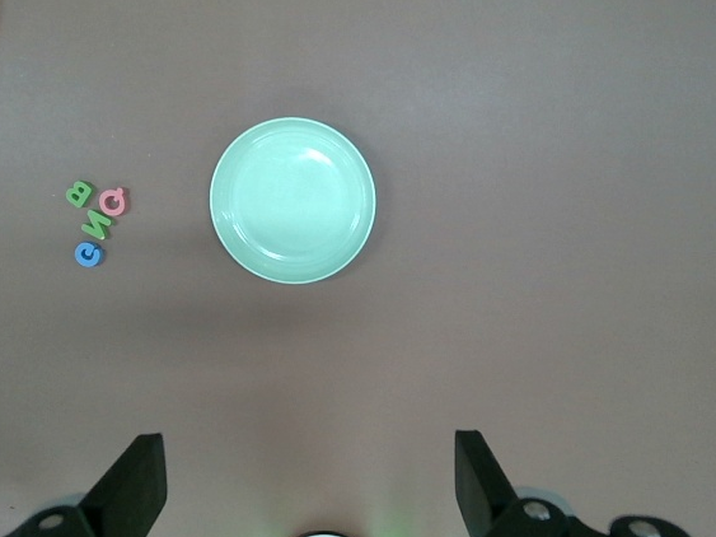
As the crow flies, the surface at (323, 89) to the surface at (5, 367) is fifty-seven centimetres.
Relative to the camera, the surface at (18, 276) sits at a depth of sixty-three centimetres.
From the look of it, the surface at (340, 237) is sixty-one centimetres from the camera.
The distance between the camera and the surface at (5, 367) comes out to sixty-five centimetres.
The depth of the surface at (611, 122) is sixty centimetres.
